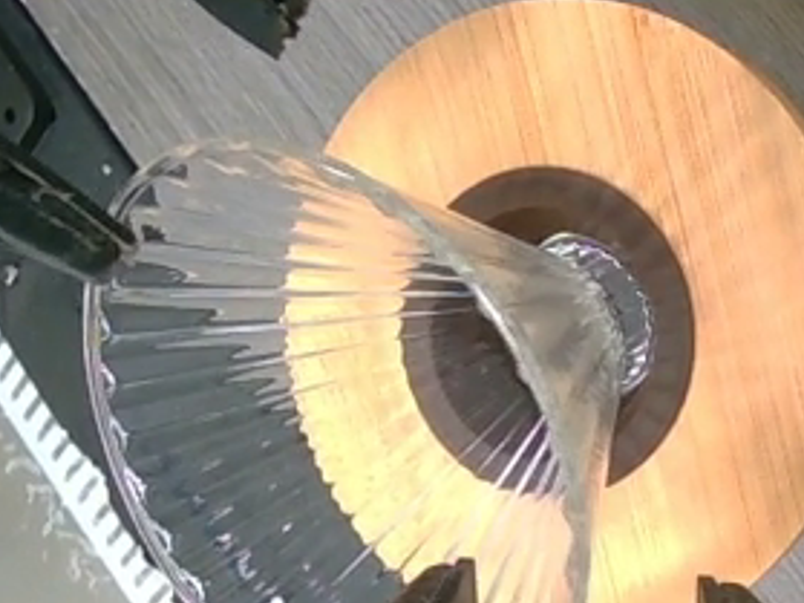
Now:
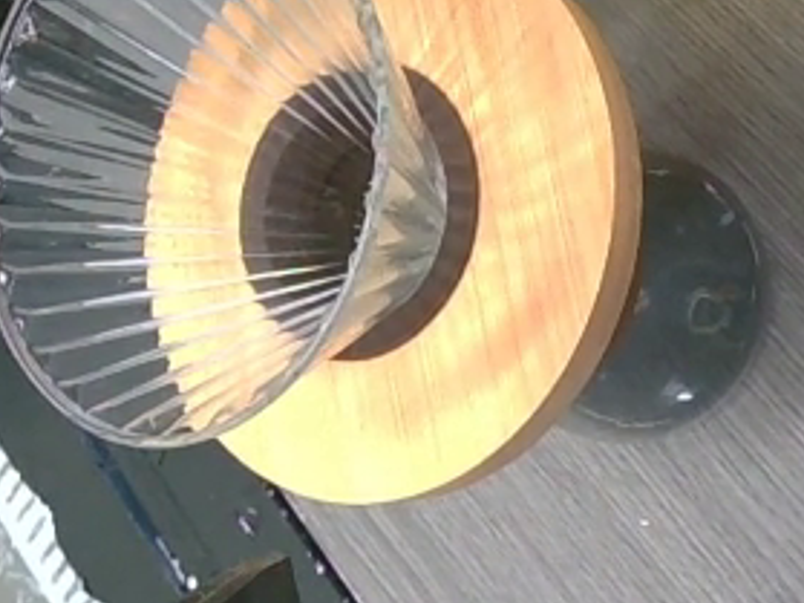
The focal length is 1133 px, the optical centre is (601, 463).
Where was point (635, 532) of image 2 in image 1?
hidden
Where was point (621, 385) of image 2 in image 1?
hidden
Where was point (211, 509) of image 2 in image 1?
hidden
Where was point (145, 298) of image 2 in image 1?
[301, 429]
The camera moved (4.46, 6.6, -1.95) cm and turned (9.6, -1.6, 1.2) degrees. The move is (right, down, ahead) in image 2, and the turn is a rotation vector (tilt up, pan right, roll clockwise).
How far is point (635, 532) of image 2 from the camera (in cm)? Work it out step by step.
In image 1: hidden, so can't triangulate
Estimated depth: about 35.9 cm
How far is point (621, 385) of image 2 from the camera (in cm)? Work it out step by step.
In image 1: hidden, so can't triangulate
Estimated depth: about 35.6 cm
